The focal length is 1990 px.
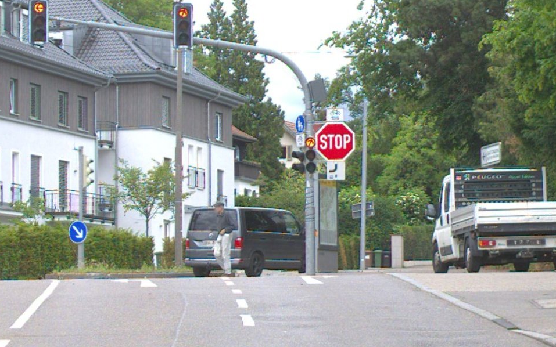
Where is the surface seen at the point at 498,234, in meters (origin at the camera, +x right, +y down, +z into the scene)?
(4.36, 1.20, 39.32)

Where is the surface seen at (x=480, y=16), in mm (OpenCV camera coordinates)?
(5407, -4161, 53090)

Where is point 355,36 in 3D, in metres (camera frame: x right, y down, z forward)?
(2.17, -3.83, 55.91)

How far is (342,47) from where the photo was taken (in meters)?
56.6

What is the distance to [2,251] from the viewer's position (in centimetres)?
5918

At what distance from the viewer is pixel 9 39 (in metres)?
79.6

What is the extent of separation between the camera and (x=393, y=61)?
56.8 meters

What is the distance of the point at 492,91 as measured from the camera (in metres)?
55.5

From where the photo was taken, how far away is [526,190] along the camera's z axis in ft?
138

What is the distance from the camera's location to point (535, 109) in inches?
1811

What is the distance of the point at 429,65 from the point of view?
53.8m

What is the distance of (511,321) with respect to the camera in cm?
2175
